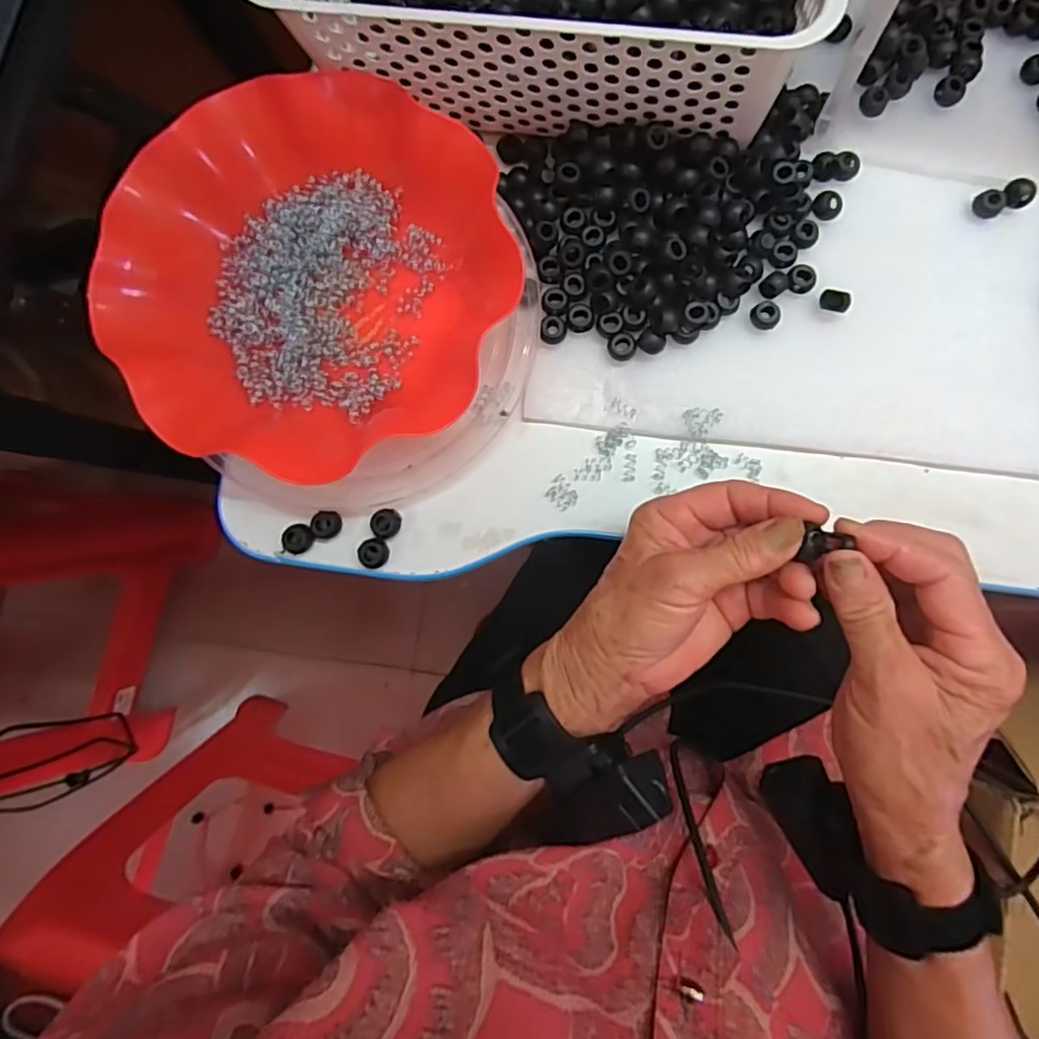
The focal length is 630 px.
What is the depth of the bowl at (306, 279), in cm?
36.9
